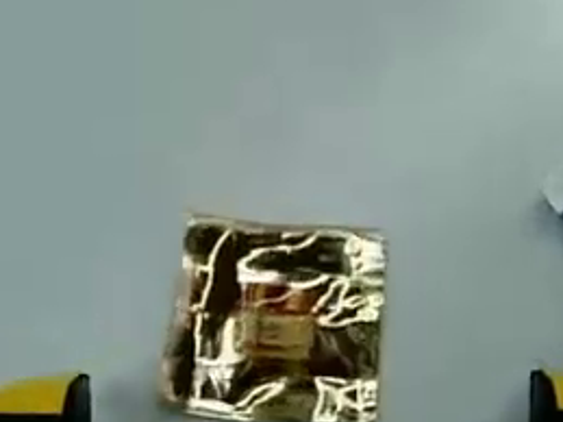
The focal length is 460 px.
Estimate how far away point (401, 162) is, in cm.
16.1
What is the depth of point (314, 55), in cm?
18.7
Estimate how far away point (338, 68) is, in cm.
18.3
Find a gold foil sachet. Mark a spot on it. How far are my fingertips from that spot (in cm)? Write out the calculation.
Where the fingertips would meet: at (289, 359), depth ~ 12.4 cm
Gold foil sachet: at (279, 309), depth ~ 13.7 cm
Forward = object depth - fingertip depth = 13.7 - 12.4 = 1.3 cm
Right of the fingertips ~ -0.3 cm
Down from the fingertips ~ -1.2 cm
Distance = sqrt(forward**2 + right**2 + down**2) = sqrt(1.3**2 + (-0.3)**2 + (-1.2)**2) = 1.8 cm
